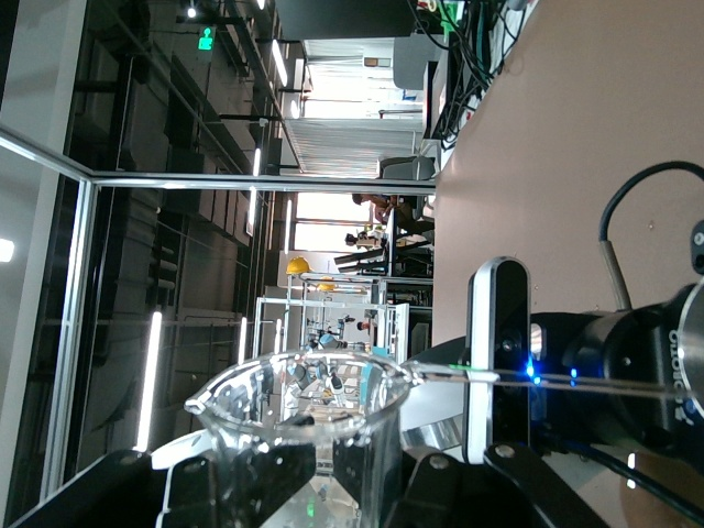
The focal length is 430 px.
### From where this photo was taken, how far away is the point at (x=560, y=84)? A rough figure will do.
Roughly 50cm

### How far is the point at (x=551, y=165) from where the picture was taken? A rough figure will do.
Roughly 52cm

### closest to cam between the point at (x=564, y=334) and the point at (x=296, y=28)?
The point at (x=564, y=334)

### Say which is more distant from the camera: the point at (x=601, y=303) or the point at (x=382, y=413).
The point at (x=601, y=303)

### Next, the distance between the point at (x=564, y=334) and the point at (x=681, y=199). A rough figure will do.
Roughly 18cm

